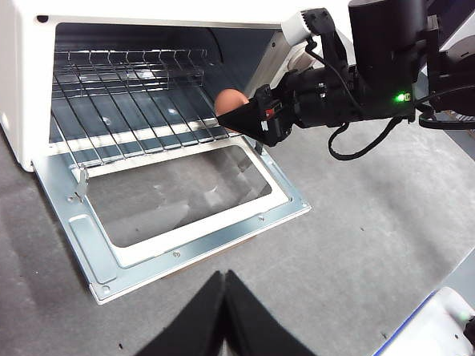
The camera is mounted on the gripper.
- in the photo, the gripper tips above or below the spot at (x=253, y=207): below
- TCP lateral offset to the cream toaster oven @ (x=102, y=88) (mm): left by 165
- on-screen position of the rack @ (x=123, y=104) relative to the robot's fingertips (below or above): above
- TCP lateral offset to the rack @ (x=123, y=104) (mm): left by 136
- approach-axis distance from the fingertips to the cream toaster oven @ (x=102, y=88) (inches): 16
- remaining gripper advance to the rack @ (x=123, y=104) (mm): 394
